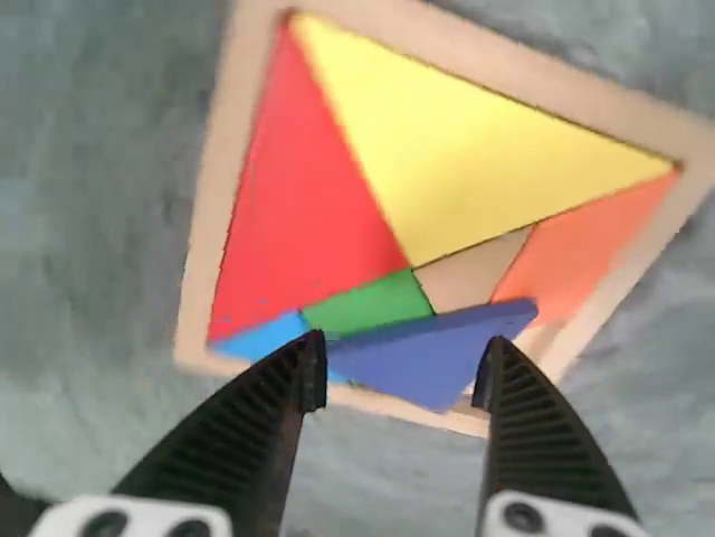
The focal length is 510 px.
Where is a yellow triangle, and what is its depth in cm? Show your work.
Pixel: (465, 165)
Opposite edges: (412, 263), (483, 88)
Size in pixels = √((483 - 412)² + (263 - 88)²) = 189 px
Physical size ≈ 5.4 cm
Distance from the camera = focal length · physical size / size in pixels = 510 · 5.4 / 189 = 14.6 cm
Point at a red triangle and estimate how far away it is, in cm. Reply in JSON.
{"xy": [311, 237], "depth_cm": 15.1}
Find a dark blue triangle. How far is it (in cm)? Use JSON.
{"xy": [422, 363], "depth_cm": 17.2}
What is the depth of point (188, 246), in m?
0.163
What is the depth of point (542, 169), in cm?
13.6
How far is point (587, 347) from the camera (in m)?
0.179
